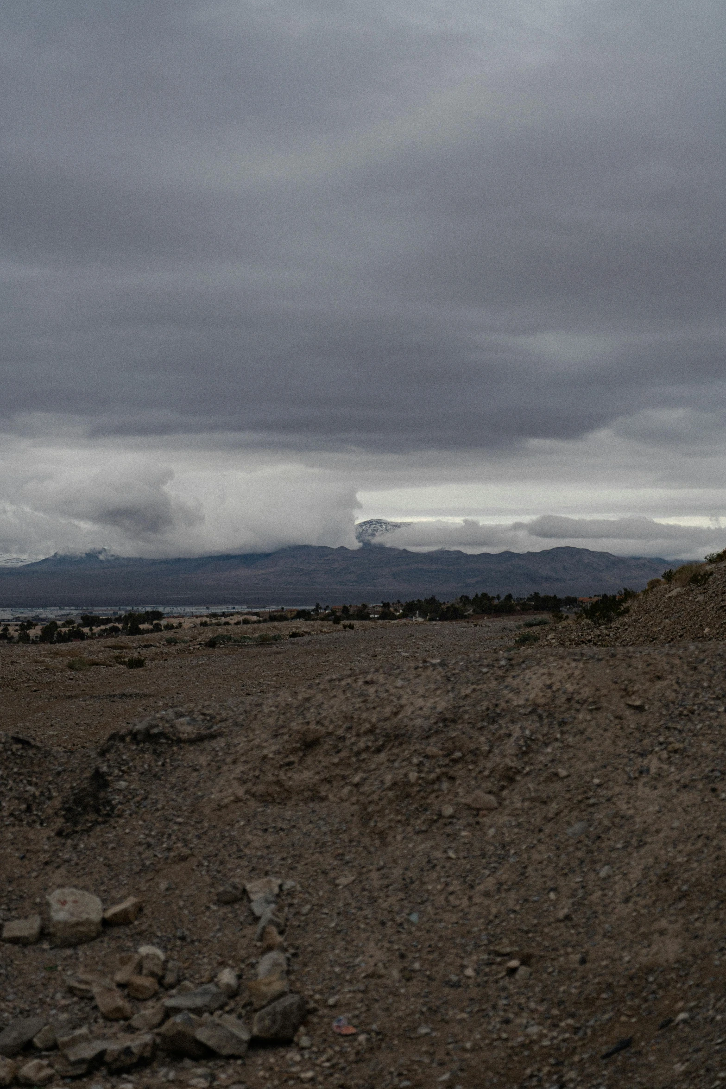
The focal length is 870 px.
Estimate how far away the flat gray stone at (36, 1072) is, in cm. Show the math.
Edge pixels: (17, 1074), (55, 1074)
Actual span ≈ 33.6 cm
Span in pixels = 55 - 17 = 38 px
Depth = focal length × actual span / span in pixels = 870 × 33.6 / 38 = 769.3 cm
